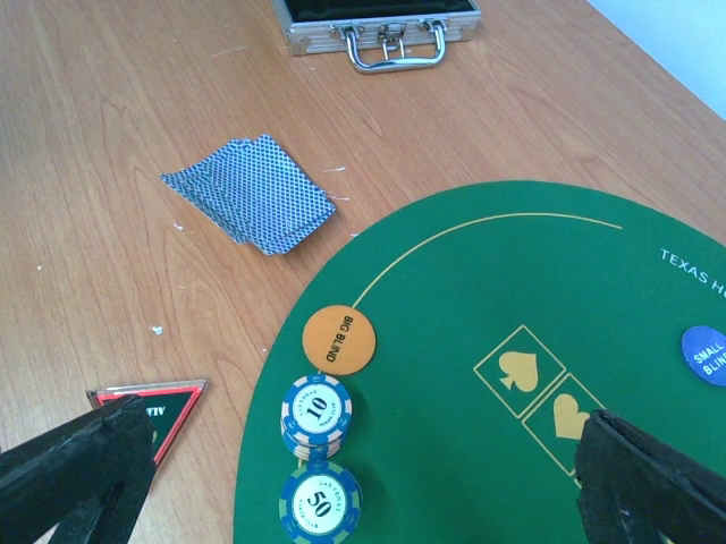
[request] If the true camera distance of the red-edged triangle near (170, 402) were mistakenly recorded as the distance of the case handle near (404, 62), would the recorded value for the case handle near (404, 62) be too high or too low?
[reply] too low
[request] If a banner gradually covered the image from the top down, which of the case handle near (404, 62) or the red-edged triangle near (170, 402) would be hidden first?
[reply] the case handle
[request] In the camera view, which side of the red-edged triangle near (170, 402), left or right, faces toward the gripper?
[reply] right
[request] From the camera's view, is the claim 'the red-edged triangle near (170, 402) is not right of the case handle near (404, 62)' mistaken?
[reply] no
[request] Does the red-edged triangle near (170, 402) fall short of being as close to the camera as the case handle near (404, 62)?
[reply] no
